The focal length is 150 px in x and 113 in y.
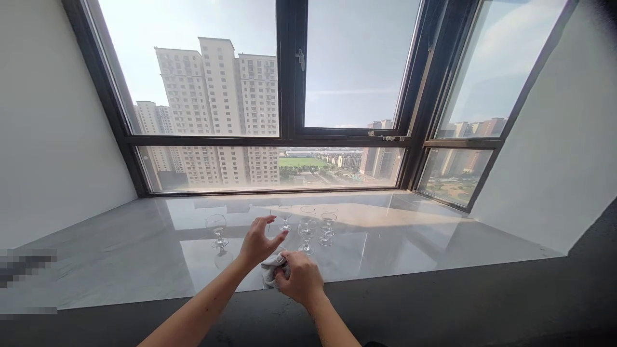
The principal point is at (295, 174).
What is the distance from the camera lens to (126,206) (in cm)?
83.6

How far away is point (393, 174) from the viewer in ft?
3.882

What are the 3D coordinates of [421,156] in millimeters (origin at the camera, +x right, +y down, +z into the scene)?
(845, -160, 1005)

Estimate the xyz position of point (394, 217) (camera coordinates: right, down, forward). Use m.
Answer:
(0.469, 0.275, 0.713)

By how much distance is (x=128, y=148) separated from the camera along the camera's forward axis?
83.8 cm

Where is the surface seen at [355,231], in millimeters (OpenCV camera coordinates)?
(237, 302, 594)

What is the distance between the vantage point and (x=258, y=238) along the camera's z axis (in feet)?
1.140

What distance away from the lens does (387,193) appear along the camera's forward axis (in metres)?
1.119

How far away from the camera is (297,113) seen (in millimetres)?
850

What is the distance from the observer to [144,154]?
904 mm

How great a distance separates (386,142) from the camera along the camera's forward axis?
1.006 meters

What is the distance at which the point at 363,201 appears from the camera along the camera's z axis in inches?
39.75
